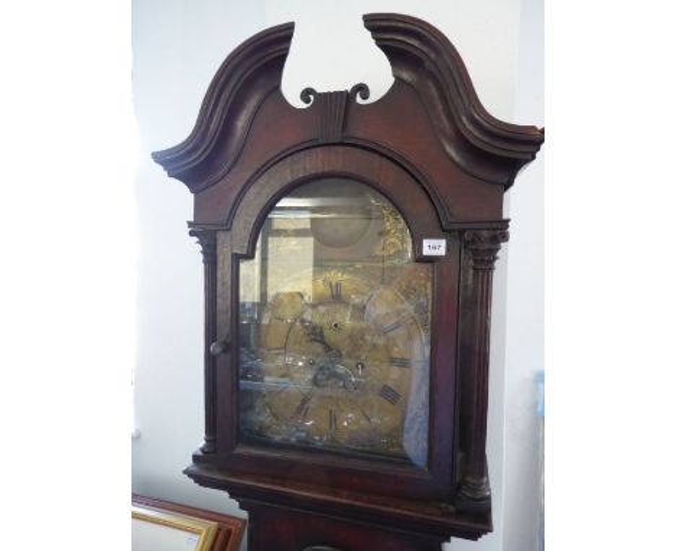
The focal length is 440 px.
(1) Does the column capital at (484, 245) appear closer to the camera than the point at (371, 416) in this picture?
Solution: yep
(2) does the turned column at (478, 365) sit further than 60 inches away from the lens
Solution: nope
(3) What's the z-distance of the curved cornice moulding at (408, 65) from the camera (inches)?
Solution: 26.0
(4) Straight-line distance, the column capital at (484, 245) to the turned column at (478, 365) (inches)?
Solution: 7.0
(5) dist the point at (330, 310) to the point at (254, 206) (inches)?
Solution: 8.4
(6) how far away is the point at (254, 206) from the camera in this shot
(in inches)
Solution: 28.7
